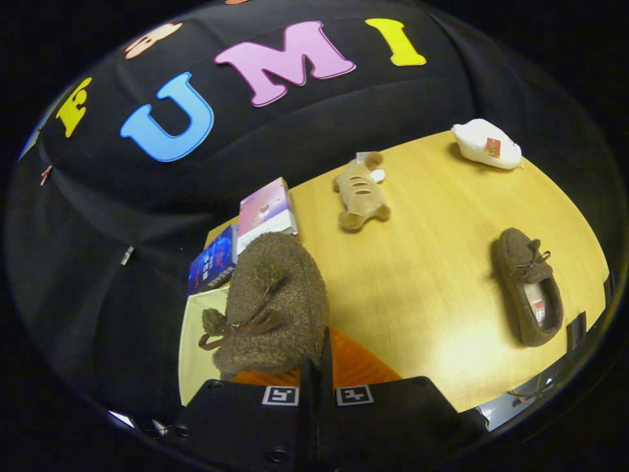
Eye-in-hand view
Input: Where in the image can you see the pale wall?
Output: not in this picture
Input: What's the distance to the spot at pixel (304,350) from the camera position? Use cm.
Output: 9.9 centimetres
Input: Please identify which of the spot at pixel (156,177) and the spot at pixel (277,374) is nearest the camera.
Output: the spot at pixel (277,374)
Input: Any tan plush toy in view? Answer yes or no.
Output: yes
